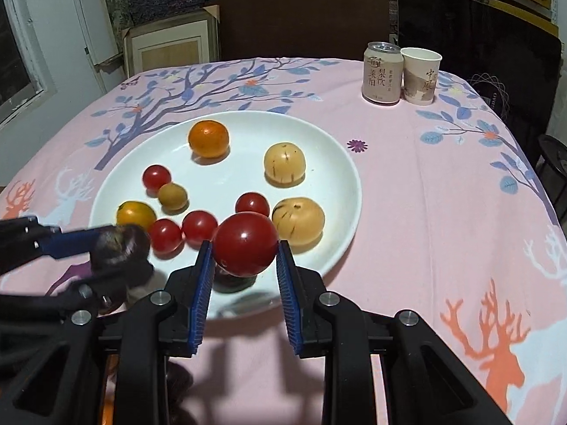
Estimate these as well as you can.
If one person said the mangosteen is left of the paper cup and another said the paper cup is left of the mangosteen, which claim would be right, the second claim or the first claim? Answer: The first claim.
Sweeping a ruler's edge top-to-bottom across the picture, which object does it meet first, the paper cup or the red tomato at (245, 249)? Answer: The paper cup.
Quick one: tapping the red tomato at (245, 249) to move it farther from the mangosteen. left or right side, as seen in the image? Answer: Left.
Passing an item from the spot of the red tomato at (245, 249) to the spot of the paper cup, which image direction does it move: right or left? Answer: Right.
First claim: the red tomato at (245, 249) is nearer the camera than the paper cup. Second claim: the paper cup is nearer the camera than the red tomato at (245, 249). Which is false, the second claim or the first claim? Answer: The second claim.
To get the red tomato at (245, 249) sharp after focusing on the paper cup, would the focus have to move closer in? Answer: Yes.
